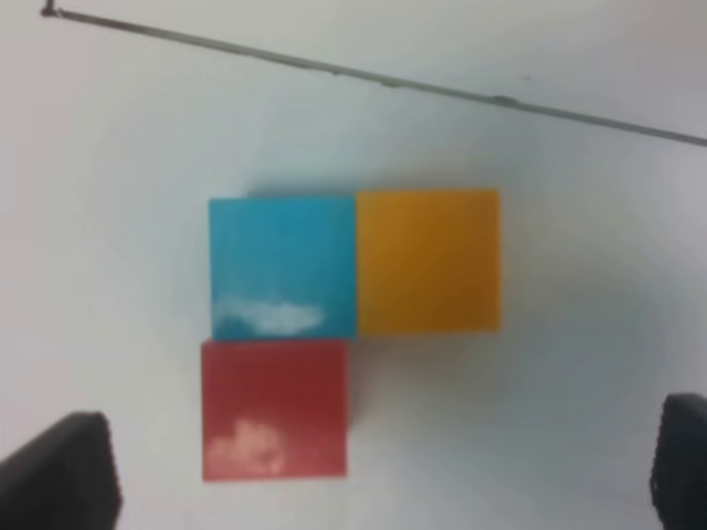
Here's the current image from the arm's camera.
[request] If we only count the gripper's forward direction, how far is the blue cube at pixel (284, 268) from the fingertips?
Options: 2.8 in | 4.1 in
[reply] 2.8 in
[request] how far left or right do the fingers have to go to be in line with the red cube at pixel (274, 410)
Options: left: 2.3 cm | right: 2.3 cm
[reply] left: 2.3 cm
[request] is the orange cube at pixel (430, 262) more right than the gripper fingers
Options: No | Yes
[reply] Yes
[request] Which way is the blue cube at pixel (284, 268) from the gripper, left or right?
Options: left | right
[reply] left
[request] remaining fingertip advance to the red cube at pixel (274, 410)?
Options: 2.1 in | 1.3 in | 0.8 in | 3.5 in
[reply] 2.1 in
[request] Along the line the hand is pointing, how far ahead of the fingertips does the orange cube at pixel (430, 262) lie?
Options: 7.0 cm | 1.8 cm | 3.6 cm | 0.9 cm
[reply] 7.0 cm
